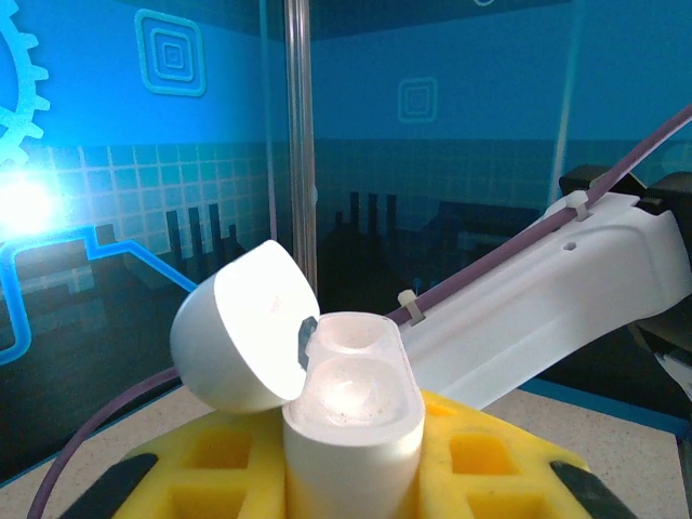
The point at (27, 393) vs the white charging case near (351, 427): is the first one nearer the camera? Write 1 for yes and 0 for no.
0
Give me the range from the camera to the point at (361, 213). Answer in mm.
869
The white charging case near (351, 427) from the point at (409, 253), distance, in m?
0.786
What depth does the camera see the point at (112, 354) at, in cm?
63.6
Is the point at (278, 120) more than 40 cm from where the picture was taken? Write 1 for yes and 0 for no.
1
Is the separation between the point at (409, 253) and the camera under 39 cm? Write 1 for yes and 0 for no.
0
